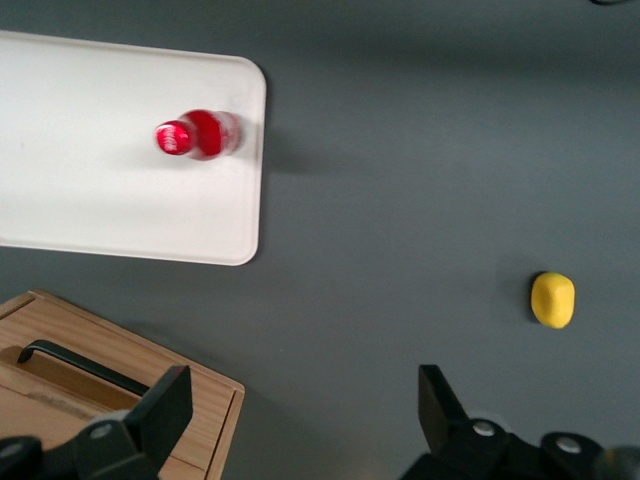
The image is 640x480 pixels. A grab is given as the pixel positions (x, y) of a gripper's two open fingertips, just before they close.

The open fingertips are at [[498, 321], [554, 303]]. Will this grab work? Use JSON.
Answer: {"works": false, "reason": "finger_hits_object"}

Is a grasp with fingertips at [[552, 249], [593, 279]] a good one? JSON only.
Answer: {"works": false, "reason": "misses"}

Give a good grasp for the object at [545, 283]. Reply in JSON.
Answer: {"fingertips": [[523, 299], [576, 295]]}

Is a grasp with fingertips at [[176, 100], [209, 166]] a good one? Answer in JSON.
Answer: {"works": true}

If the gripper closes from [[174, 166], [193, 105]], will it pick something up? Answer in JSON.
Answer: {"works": true}

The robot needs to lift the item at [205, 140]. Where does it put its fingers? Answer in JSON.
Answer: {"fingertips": [[189, 106], [199, 167]]}

